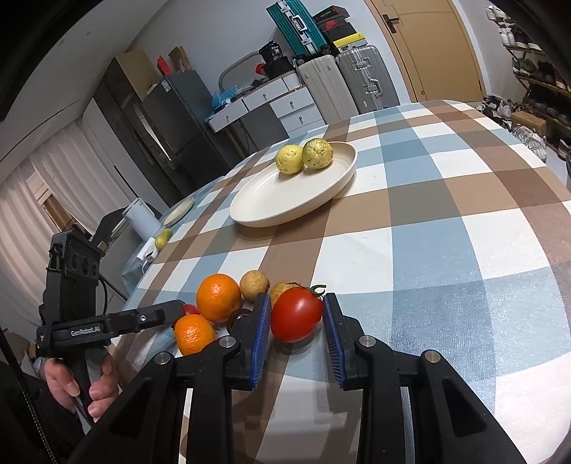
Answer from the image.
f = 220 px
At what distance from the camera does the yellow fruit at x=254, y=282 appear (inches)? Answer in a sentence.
Relative to the camera, the yellow fruit at x=254, y=282 sits at a depth of 6.3 in.
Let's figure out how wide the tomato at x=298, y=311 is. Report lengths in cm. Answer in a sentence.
The width across the tomato at x=298, y=311 works out to 2.6 cm.
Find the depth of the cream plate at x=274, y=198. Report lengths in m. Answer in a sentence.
From the lens, the cream plate at x=274, y=198 is about 0.283 m away.
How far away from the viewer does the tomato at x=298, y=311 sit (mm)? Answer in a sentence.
The tomato at x=298, y=311 has a depth from the camera of 110 mm.
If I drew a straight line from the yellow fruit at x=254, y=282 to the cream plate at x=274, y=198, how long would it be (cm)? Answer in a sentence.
The 3D distance between the yellow fruit at x=254, y=282 and the cream plate at x=274, y=198 comes to 15.1 cm.
